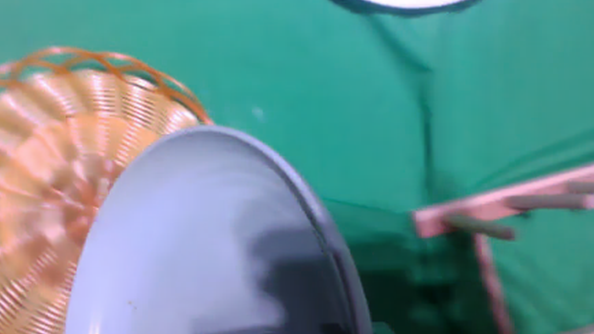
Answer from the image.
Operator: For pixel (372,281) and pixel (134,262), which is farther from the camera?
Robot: pixel (372,281)
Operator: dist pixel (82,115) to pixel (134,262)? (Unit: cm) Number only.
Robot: 22.6
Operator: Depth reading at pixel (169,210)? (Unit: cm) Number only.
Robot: 22.4
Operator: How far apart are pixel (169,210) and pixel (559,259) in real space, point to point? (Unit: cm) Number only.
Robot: 34.1
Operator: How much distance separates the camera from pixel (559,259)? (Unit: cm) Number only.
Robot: 46.4
